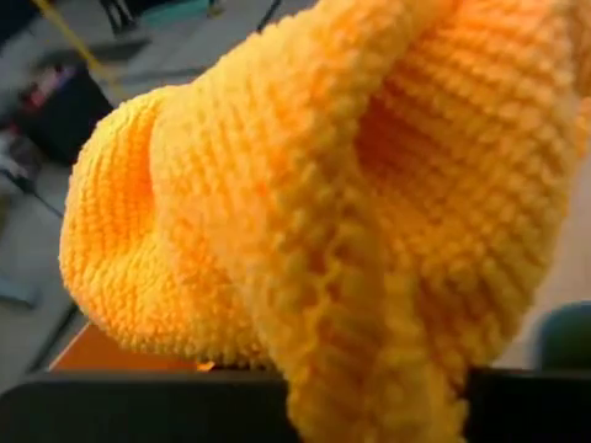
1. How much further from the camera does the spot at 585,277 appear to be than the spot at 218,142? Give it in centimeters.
roughly 25.1 centimetres
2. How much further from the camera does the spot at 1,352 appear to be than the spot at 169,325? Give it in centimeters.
roughly 162.7 centimetres
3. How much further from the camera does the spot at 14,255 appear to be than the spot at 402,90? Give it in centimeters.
roughly 212.6 centimetres
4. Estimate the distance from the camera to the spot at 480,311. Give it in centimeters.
roughly 6.3 centimetres
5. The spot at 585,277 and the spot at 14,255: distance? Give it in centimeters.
roughly 260.4 centimetres
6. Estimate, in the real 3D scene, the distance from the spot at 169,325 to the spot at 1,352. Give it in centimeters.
roughly 213.1 centimetres
